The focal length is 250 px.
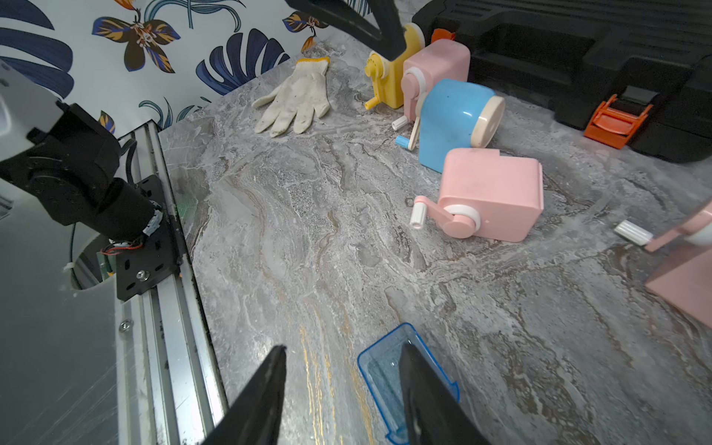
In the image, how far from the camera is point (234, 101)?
0.506 meters

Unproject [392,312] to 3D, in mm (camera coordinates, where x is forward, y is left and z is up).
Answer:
(223, -43, -79)

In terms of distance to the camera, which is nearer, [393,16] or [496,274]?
[393,16]

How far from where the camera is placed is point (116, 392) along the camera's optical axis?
22.9cm

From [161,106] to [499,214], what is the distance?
645 mm

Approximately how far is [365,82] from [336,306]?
369mm

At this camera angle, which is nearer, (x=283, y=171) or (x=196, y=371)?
(x=196, y=371)

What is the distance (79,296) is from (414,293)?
15.26 inches

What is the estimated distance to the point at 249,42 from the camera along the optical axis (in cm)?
55.6

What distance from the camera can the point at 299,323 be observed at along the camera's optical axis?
0.235m

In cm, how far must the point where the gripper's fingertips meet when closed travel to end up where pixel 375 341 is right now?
13.0

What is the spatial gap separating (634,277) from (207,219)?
44.2 cm

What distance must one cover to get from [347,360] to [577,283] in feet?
0.656

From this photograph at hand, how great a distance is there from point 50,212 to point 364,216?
0.319m

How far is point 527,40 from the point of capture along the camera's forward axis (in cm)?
30.3

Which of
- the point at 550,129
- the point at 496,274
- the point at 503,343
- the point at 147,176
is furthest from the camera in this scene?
the point at 147,176

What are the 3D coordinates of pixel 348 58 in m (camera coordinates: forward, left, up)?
(0.507, -0.006, 0.302)

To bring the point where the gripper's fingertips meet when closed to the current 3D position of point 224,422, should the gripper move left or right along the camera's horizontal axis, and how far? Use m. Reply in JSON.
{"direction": "left", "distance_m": 0.030}

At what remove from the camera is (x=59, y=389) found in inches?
9.46

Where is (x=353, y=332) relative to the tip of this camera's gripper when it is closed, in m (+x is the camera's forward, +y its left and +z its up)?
(0.126, -0.007, -0.044)

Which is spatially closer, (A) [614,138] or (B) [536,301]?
(B) [536,301]

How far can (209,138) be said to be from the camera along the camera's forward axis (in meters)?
0.447

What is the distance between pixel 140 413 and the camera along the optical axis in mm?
215

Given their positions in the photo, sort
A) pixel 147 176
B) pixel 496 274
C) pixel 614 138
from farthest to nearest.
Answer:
pixel 147 176
pixel 614 138
pixel 496 274

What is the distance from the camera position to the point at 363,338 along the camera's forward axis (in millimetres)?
217

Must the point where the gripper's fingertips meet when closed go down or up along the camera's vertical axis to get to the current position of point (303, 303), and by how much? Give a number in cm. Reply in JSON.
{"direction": "down", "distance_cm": 2.8}

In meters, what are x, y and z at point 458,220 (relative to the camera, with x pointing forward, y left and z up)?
(0.216, -0.098, -0.002)
